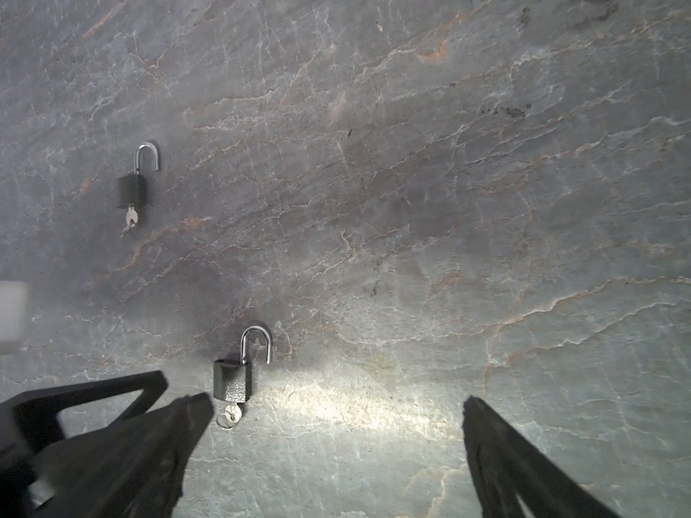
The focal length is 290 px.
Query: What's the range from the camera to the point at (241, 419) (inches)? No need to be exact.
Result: 10 in.
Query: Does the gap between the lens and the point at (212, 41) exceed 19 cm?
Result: Yes.
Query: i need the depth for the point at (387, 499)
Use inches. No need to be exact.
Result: 8 in.
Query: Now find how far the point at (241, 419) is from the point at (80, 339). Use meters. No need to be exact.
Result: 0.22 m.
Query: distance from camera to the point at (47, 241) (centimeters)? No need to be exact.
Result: 33 cm.
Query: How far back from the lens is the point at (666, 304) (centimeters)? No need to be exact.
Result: 17 cm.
